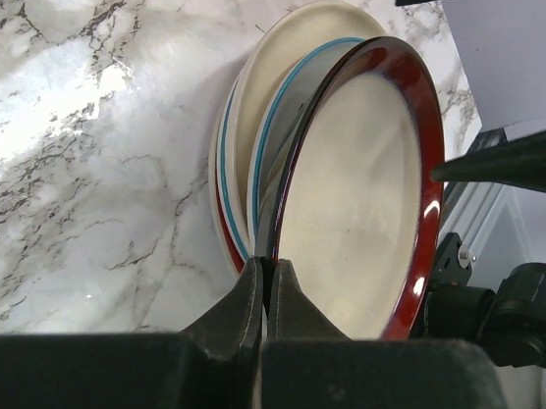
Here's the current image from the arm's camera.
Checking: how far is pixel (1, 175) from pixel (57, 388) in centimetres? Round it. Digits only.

19

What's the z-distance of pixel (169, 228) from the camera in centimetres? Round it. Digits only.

24

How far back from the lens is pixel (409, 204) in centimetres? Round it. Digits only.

27

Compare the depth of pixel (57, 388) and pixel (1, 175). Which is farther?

pixel (1, 175)

